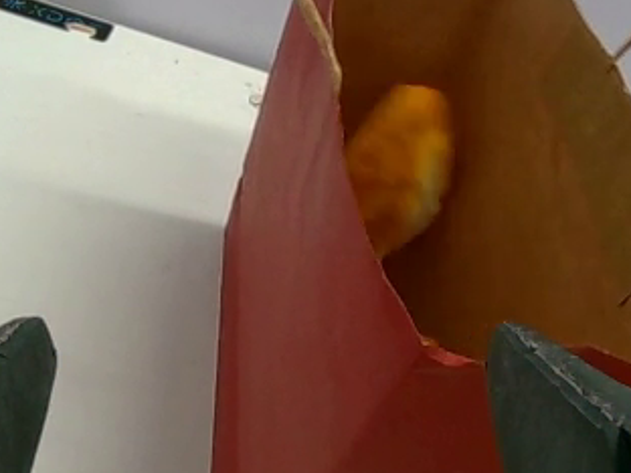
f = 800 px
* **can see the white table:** yes
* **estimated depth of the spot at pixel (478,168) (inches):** 17.7
